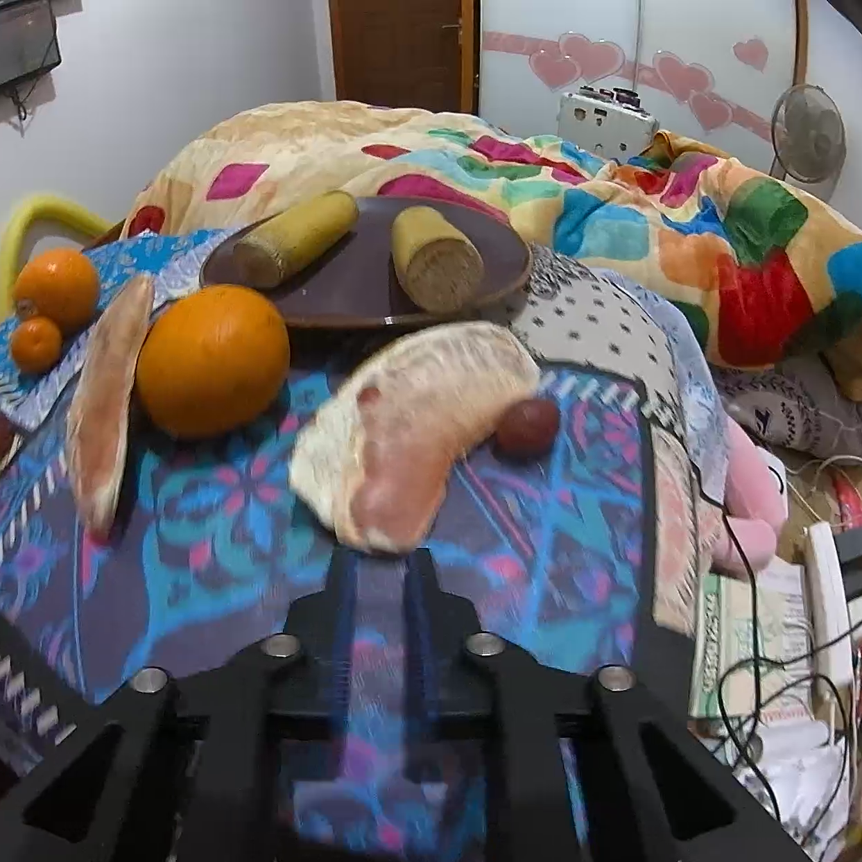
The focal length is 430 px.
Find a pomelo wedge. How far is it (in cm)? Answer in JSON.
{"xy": [408, 437], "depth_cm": 13.9}
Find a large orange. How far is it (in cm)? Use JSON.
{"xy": [213, 361], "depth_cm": 13.2}
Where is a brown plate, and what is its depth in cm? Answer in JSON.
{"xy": [346, 277], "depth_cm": 22.9}
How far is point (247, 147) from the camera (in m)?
0.54
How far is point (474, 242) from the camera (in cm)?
23.8
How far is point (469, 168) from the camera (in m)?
0.50
